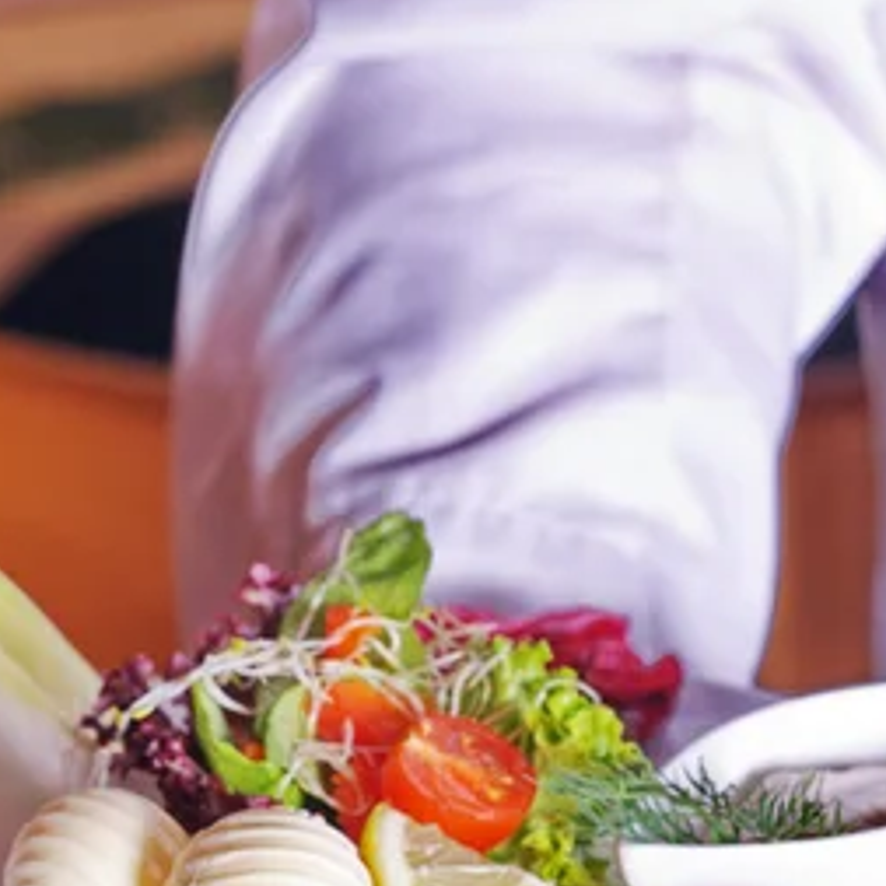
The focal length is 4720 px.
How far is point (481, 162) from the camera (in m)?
1.157
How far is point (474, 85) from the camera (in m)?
1.166
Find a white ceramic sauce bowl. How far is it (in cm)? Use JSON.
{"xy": [870, 856], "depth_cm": 102.4}
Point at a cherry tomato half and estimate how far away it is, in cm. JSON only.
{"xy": [460, 779], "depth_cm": 105.3}
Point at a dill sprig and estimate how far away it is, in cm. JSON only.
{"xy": [688, 810], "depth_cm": 104.6}
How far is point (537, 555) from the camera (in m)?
1.140
